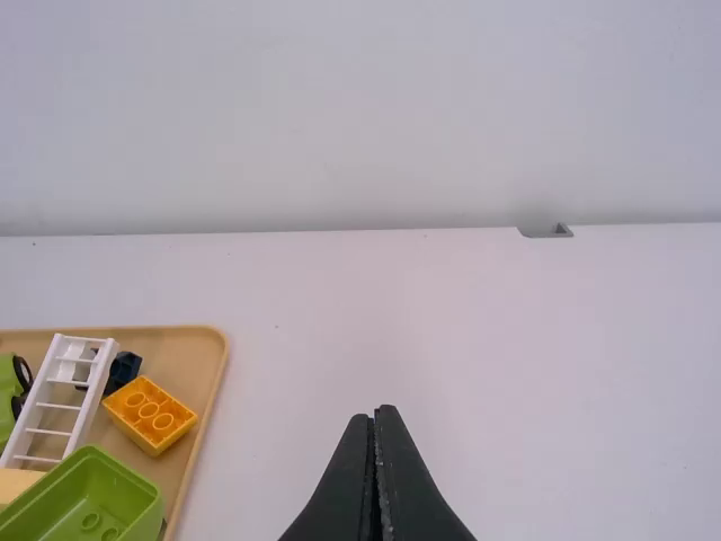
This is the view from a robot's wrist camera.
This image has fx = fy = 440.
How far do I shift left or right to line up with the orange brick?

14.7cm to the left

